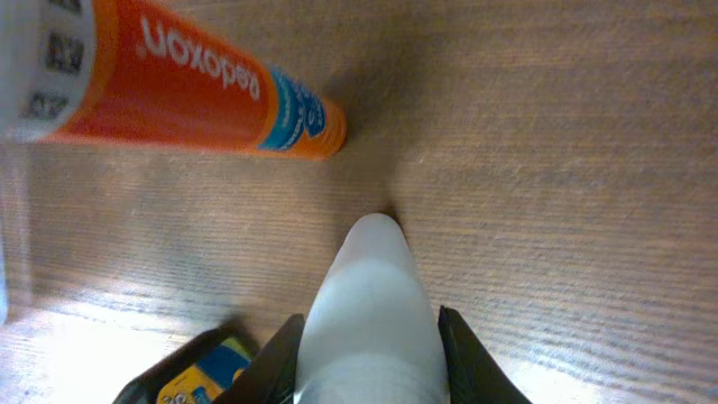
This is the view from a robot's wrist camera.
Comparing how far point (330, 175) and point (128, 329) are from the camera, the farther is point (128, 329).
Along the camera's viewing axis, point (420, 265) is 6 inches out.
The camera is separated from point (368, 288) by 4 inches.
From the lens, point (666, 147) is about 5 inches away.
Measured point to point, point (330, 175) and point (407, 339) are 4 inches apart.
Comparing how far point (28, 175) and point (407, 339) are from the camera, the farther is point (28, 175).
